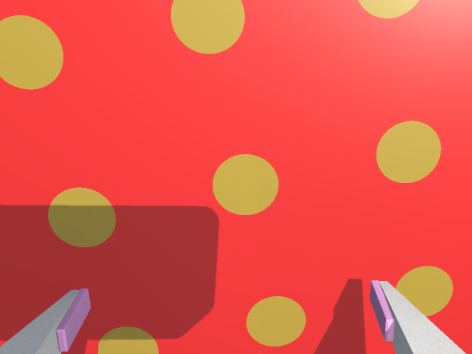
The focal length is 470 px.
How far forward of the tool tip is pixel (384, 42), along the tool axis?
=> 1.4 cm.
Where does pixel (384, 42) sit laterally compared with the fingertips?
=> Right by 4.4 cm.
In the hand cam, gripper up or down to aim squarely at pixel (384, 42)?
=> Up.
